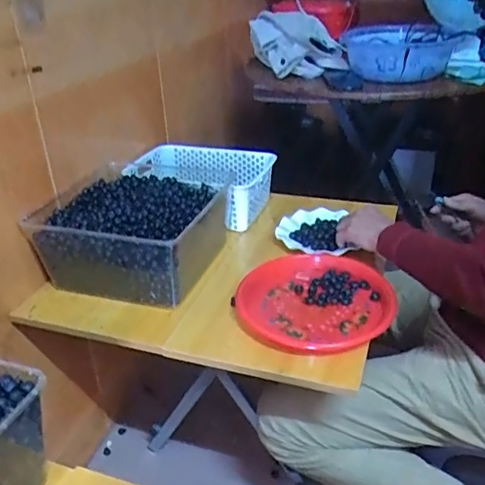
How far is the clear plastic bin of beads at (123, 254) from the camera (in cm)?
98.5
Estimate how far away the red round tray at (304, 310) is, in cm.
85.9
